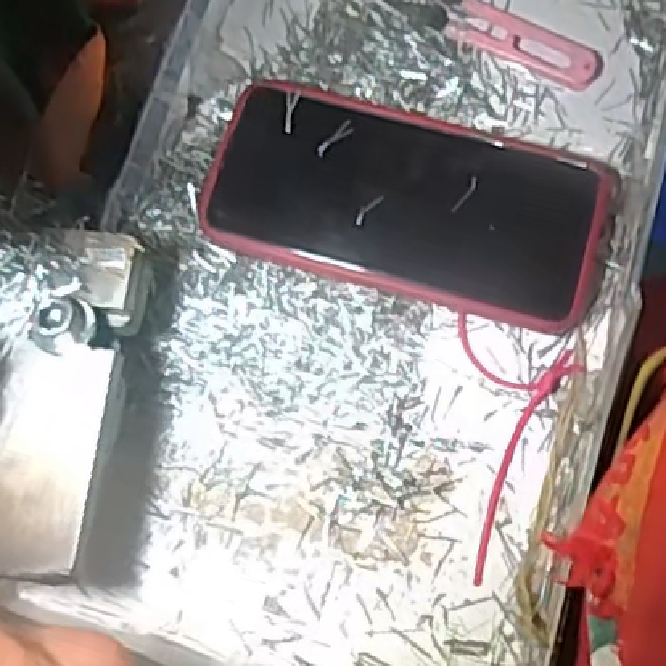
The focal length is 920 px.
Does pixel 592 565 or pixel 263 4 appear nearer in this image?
pixel 592 565

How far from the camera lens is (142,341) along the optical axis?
382mm

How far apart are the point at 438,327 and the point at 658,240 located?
786 mm

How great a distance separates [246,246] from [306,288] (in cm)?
3.0

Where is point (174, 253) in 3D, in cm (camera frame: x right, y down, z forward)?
(-6.4, -3.2, 38.3)

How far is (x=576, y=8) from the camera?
422 mm

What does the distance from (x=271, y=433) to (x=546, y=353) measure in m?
0.12

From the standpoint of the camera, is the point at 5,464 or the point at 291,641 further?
the point at 291,641

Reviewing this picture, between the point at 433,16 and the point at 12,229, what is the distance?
214mm

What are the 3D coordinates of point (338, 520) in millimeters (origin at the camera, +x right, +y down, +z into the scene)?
(2, 73, 360)

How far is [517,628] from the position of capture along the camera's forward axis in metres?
0.34

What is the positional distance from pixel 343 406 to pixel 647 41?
21.8cm

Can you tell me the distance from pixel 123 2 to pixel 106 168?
100mm

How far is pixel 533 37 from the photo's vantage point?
1.369ft

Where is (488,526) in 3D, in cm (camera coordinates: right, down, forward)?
(6.1, 7.6, 35.6)

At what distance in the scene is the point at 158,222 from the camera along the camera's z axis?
1.267ft

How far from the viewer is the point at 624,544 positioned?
0.984 ft

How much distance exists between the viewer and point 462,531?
1.167 feet

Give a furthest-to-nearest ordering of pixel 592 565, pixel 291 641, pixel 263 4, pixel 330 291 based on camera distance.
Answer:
pixel 263 4 → pixel 330 291 → pixel 291 641 → pixel 592 565

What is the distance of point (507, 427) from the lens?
14.45 inches

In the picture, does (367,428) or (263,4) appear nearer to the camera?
(367,428)

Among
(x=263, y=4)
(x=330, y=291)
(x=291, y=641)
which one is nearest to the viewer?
(x=291, y=641)

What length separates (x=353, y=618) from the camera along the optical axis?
13.70 inches
